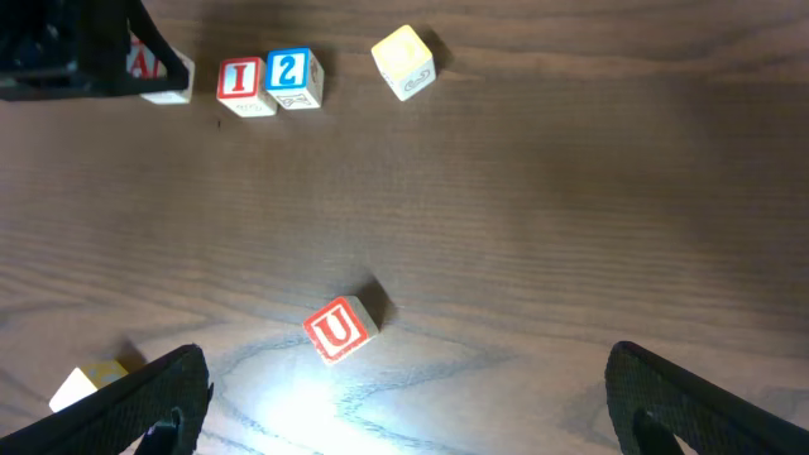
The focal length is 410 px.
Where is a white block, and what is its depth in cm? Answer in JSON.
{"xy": [243, 95], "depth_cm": 27.4}
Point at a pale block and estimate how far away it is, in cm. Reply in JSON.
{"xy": [91, 377], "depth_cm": 26.8}
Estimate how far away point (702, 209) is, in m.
0.24
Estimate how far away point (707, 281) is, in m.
0.24
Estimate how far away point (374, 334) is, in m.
0.25
